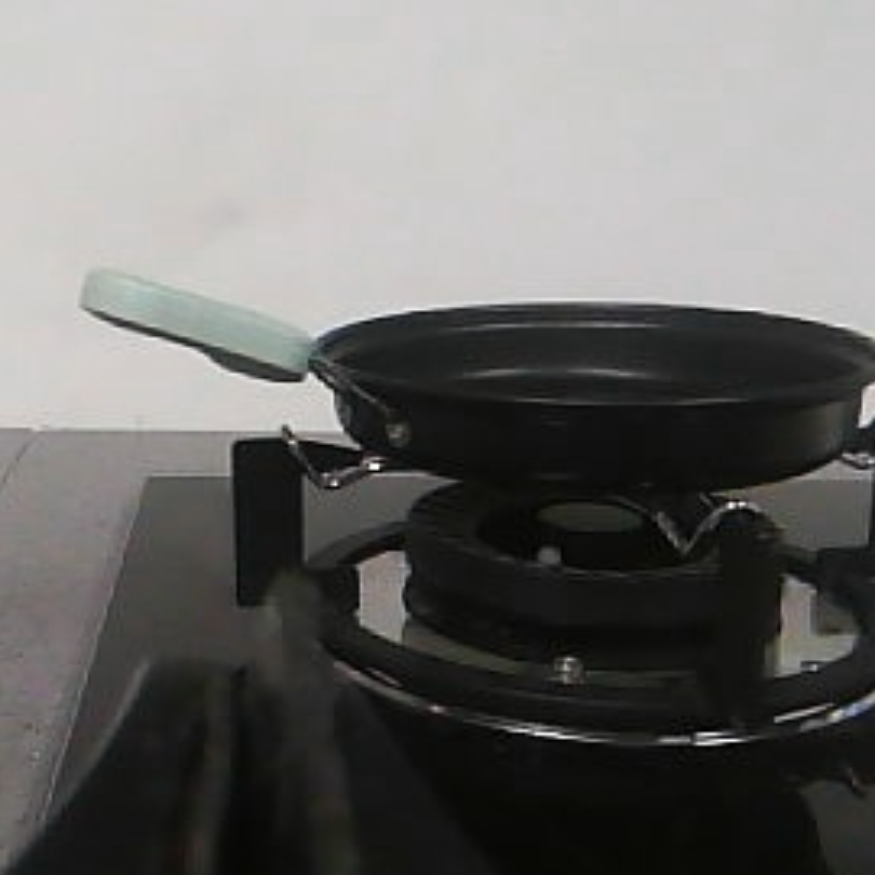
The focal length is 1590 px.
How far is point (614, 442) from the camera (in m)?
0.39
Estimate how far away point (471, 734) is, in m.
0.41
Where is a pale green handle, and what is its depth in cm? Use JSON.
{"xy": [244, 338], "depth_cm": 40.3}
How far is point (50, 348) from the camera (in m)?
0.75
